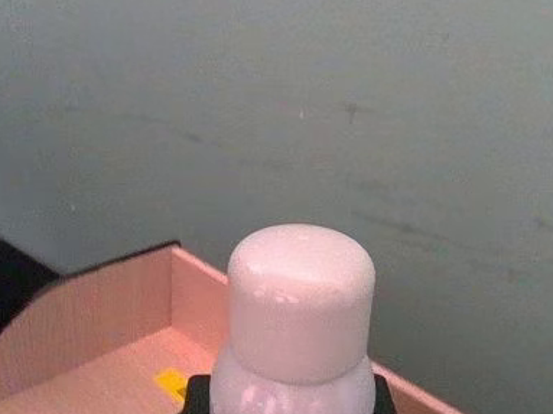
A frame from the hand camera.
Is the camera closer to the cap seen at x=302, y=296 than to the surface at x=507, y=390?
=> yes
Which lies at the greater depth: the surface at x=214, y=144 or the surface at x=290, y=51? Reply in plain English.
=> The more distant is the surface at x=214, y=144.
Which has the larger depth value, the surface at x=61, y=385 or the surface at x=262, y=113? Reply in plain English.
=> The surface at x=262, y=113 is deeper.
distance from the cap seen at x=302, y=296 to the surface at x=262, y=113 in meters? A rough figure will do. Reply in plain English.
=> Around 0.25 m.
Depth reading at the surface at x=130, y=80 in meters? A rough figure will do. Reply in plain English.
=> Maybe 0.42 m.
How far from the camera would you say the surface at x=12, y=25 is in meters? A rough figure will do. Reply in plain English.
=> Looks like 0.49 m.
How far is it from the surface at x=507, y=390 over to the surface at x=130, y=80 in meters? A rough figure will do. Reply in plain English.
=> They're about 0.32 m apart.
